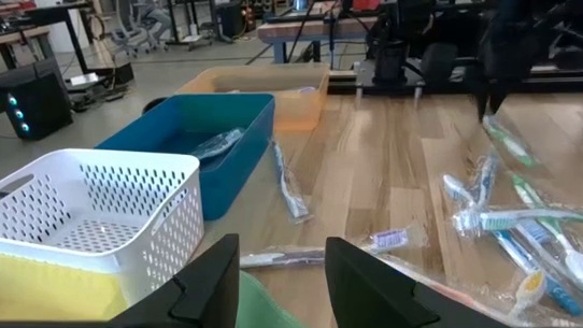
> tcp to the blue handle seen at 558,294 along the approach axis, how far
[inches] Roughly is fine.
It's 5 in.
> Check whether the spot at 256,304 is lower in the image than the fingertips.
Yes.
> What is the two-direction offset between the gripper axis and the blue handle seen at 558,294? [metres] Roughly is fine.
It's 0.22 m to the right and 0.10 m down in the gripper's frame.
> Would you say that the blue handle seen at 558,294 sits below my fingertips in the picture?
Yes.
